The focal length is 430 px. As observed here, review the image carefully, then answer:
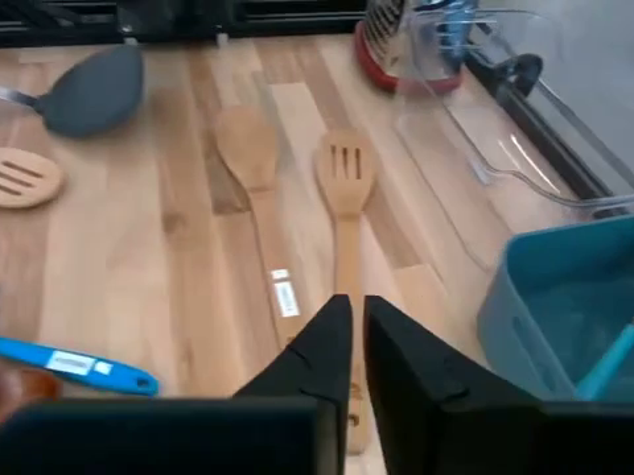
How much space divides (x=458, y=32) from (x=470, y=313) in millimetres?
316

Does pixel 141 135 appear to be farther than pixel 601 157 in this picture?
No

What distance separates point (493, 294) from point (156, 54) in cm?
46.2

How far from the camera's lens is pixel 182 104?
462 mm

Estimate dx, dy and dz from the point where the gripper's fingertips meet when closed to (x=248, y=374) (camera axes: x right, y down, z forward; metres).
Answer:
(-0.057, 0.075, 0.184)

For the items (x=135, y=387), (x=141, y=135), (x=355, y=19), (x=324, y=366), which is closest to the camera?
(x=324, y=366)

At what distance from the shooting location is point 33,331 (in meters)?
0.29

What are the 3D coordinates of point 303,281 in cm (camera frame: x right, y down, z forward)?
(-1.1, 3.5, 34.2)

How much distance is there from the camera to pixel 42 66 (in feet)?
1.57

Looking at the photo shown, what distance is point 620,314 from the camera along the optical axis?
1.159ft

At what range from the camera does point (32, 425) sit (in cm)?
3.3

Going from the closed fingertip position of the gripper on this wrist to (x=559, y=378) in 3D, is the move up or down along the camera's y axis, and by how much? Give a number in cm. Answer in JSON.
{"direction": "down", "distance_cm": 6.0}

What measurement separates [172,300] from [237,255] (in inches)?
2.44

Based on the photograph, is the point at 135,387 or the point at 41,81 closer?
the point at 135,387

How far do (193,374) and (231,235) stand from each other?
0.12 meters

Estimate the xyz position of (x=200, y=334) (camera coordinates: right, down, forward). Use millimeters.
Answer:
(-84, 70, 306)

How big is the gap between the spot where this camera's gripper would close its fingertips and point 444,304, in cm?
25.6

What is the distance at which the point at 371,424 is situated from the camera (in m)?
0.28

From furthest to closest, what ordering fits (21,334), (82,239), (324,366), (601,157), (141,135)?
(601,157) → (141,135) → (82,239) → (21,334) → (324,366)

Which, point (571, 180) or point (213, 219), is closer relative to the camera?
point (213, 219)

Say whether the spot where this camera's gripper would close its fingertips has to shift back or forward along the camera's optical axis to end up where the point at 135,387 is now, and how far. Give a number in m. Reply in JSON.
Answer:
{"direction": "forward", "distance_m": 0.161}

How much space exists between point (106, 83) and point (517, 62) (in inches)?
18.70

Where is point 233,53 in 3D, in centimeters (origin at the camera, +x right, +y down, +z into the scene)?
(-10.5, -23.0, 53.4)

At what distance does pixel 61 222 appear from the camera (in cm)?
35.1

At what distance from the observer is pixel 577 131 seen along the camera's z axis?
484 millimetres

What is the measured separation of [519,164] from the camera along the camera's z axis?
0.46 meters

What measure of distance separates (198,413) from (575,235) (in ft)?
1.10
